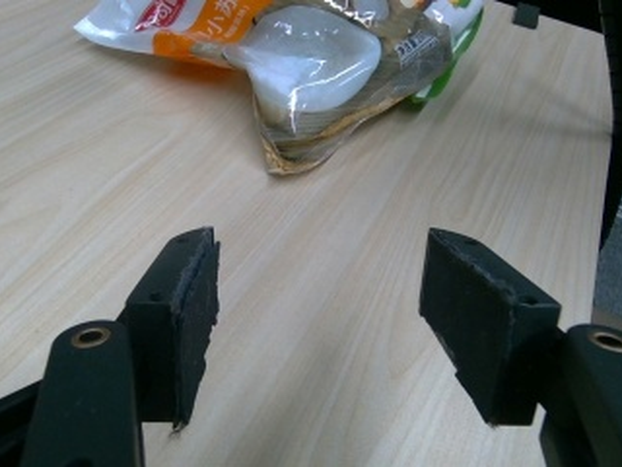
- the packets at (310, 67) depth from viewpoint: 230 mm
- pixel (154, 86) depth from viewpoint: 260 mm
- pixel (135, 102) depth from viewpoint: 249 mm
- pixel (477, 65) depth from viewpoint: 329 mm
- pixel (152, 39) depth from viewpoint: 257 mm
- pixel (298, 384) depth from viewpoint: 160 mm
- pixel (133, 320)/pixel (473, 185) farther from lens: Pixel (473, 185)
